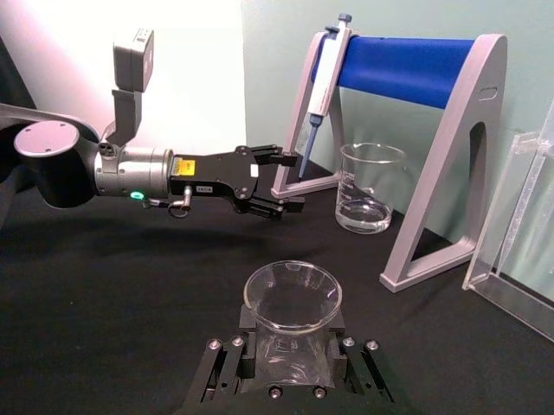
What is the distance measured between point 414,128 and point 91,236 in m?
0.512

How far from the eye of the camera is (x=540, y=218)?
0.379 meters

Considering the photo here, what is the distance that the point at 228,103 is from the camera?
3.323 ft

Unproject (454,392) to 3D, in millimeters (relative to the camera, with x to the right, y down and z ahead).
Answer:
(152, 157, 286)

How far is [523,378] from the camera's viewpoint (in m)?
0.299

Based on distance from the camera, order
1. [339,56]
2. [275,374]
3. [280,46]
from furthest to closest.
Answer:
[280,46], [339,56], [275,374]

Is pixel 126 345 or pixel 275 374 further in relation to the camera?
pixel 126 345

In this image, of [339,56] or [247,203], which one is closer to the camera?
[247,203]

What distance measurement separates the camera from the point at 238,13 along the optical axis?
910mm

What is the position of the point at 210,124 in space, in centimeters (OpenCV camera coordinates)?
(-19.3, -25.2, 102.4)

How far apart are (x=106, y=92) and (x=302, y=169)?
0.604m

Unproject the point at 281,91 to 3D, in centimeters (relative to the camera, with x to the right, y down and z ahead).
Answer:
(1.7, -29.1, 84.8)

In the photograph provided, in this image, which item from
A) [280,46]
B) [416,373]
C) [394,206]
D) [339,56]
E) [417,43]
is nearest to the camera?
[416,373]

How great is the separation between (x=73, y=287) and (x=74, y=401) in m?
0.156

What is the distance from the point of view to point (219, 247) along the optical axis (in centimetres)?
47.5

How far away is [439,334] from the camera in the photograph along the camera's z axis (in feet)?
1.121

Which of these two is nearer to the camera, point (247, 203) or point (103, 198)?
point (247, 203)

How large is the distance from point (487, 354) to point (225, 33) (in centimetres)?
91.6

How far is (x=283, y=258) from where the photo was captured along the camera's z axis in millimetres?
452

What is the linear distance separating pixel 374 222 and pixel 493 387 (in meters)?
0.261

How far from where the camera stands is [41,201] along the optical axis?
0.591 meters

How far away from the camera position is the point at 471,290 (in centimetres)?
40.1

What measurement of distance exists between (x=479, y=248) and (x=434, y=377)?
162 mm
